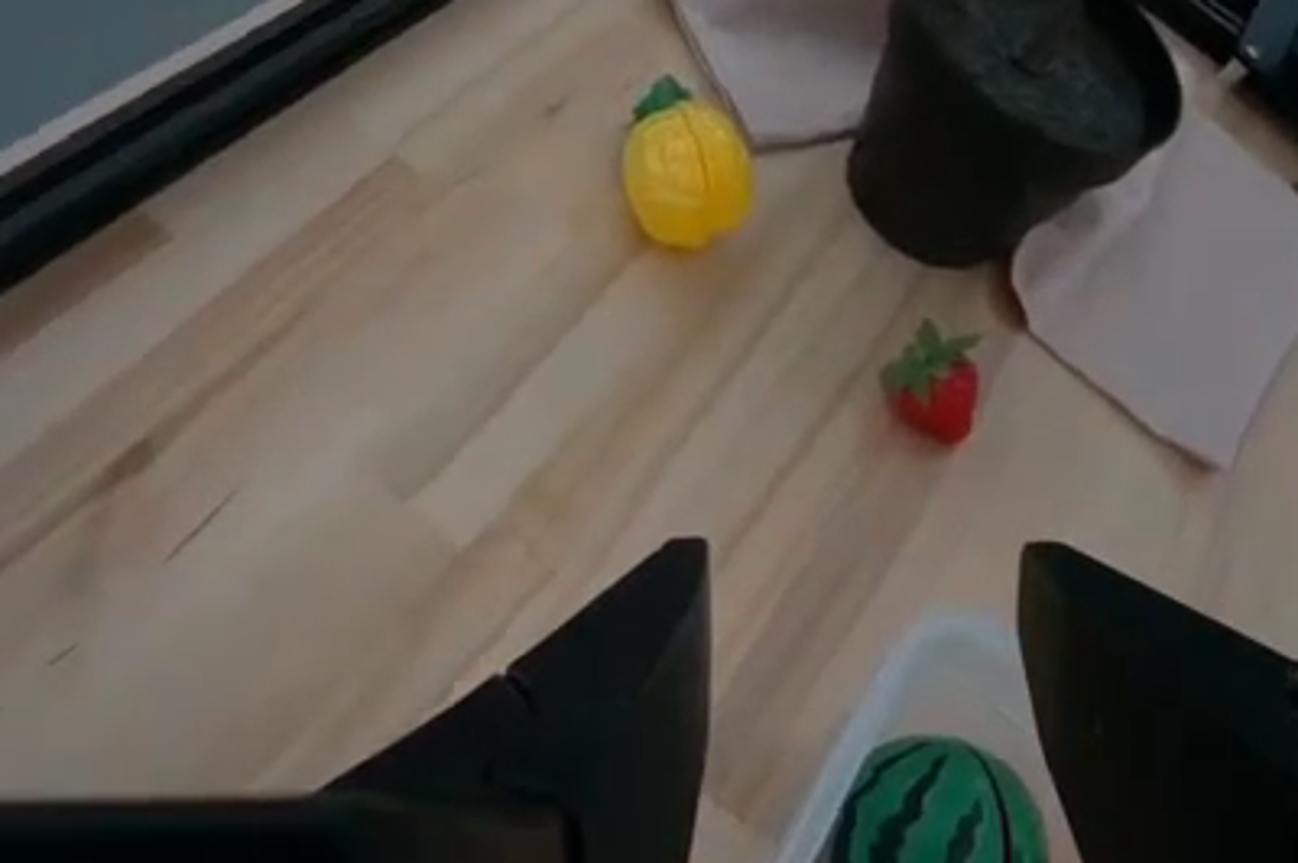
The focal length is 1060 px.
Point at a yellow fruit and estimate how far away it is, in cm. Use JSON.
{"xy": [683, 154], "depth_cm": 38.2}
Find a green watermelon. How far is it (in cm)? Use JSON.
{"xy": [942, 832], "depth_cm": 27.2}
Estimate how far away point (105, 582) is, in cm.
28.4
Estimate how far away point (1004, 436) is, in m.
0.426
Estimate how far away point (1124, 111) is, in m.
0.411
